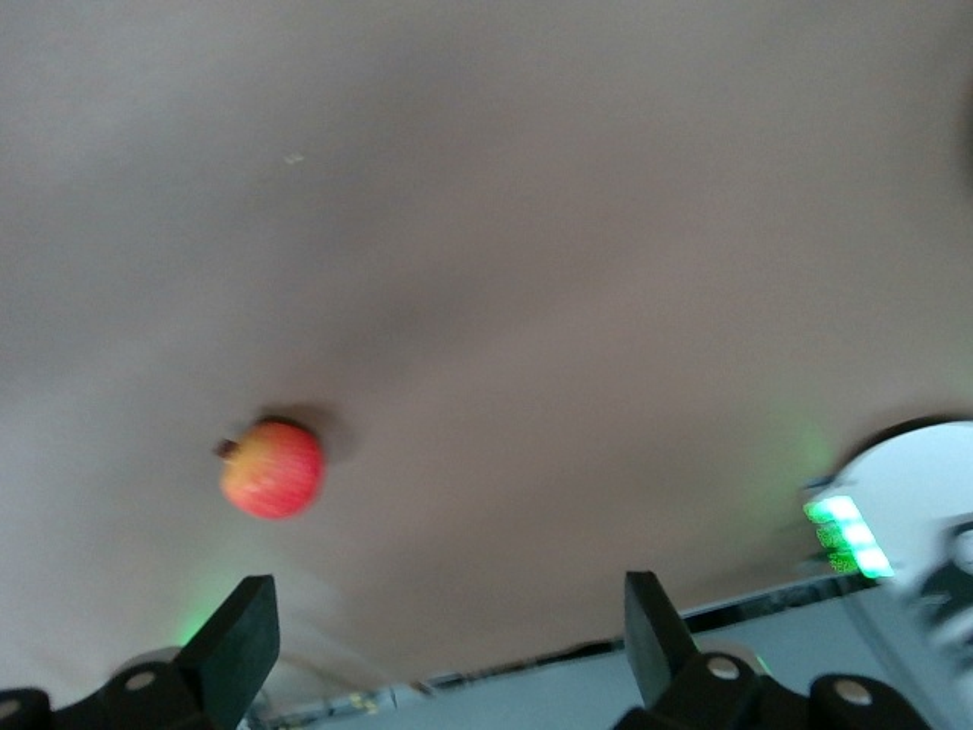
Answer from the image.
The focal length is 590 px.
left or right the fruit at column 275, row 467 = Left
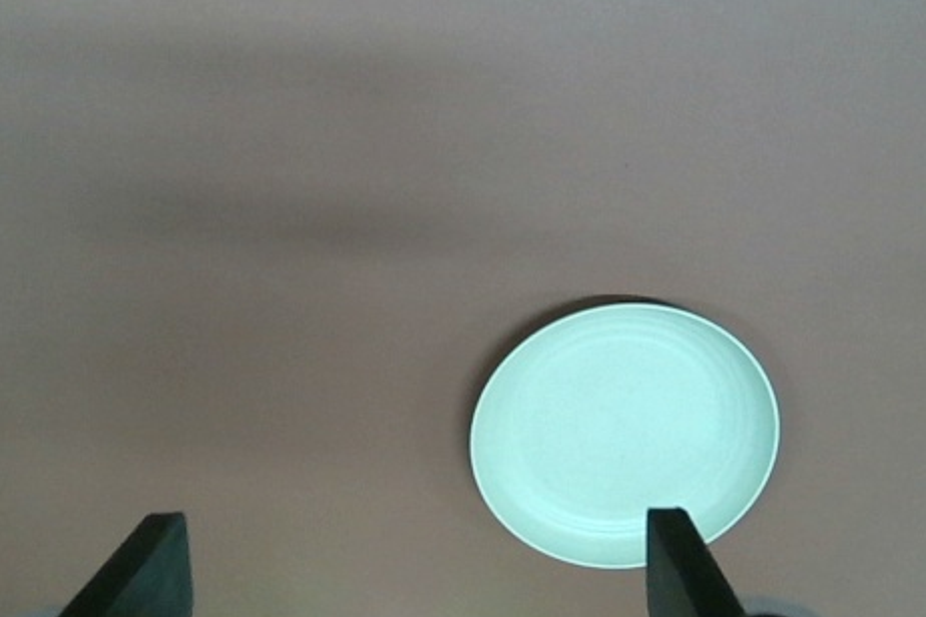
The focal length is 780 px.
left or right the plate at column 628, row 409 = Right
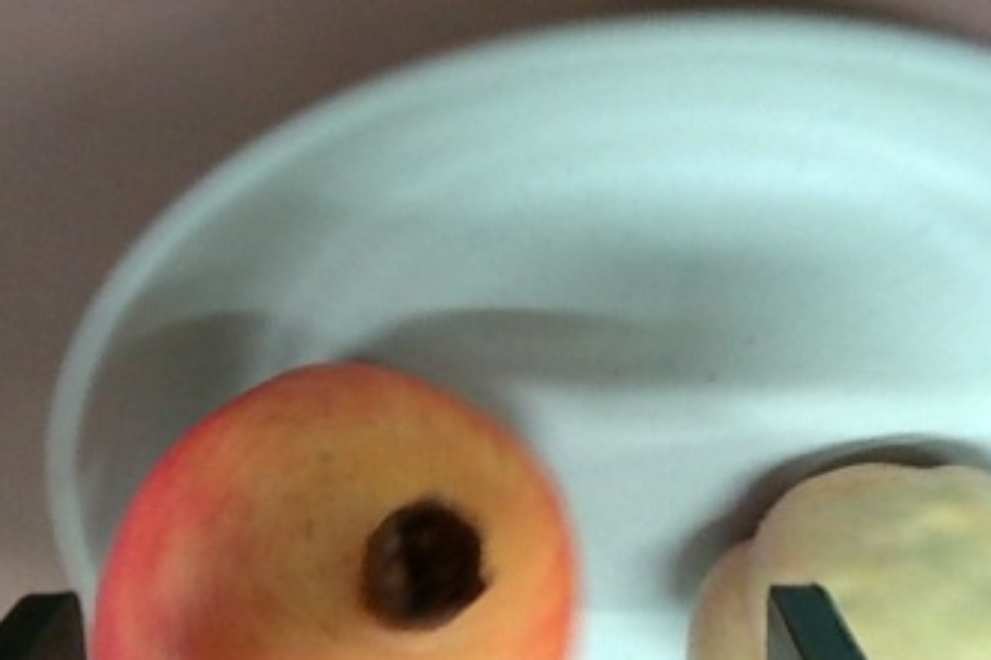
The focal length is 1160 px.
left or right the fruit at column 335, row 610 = Left
